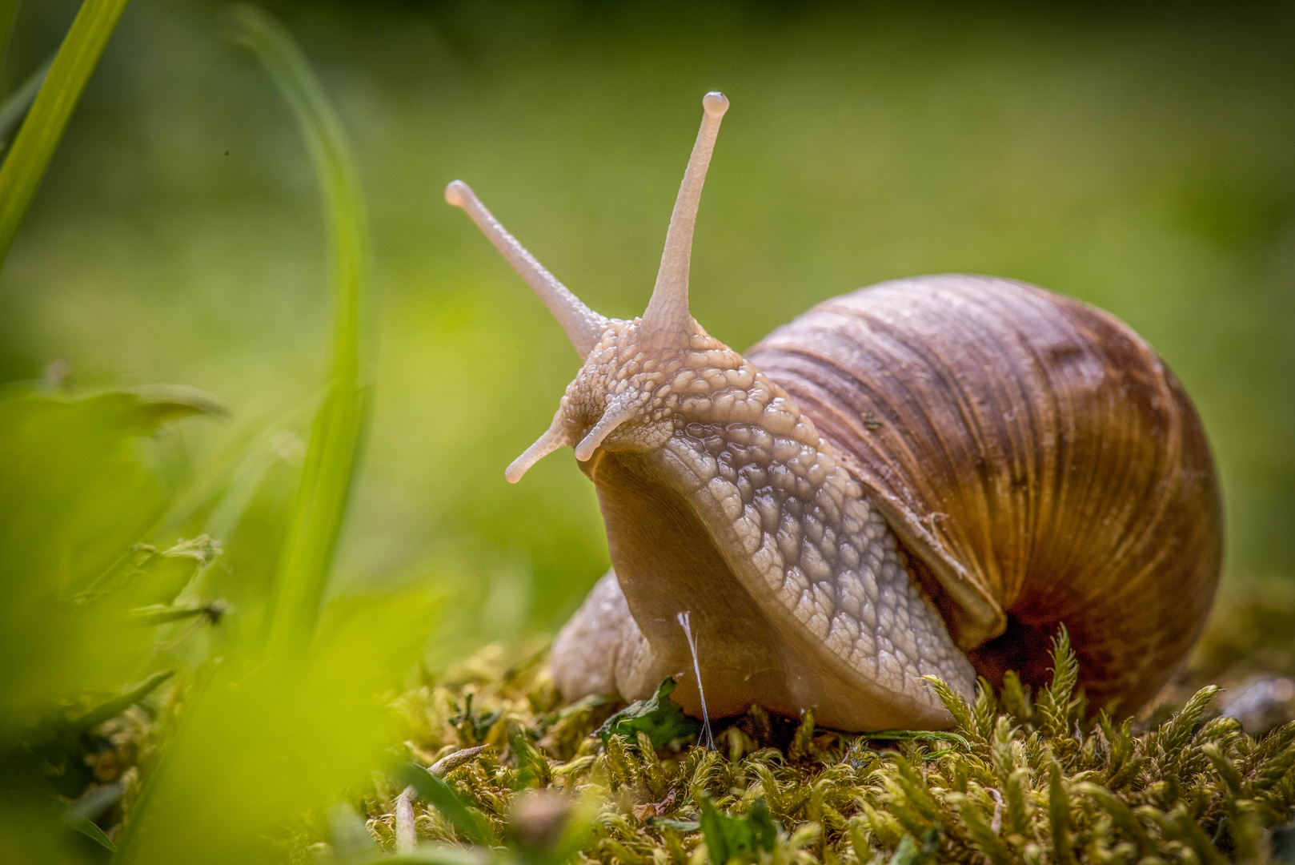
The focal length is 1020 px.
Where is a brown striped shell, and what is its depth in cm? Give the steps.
Location: (1022, 469)
Endpoints: (835, 299), (1192, 637)
Span in the image = √((1192 - 835)² + (637 - 299)²) = 492 px
Real span ≈ 4.0 cm
Distance = focal length · real span / span in the image = 1020 · 4.0 / 492 = 8.3 cm
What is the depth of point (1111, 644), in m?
0.085
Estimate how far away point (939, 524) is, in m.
0.080
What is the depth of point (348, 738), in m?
0.035
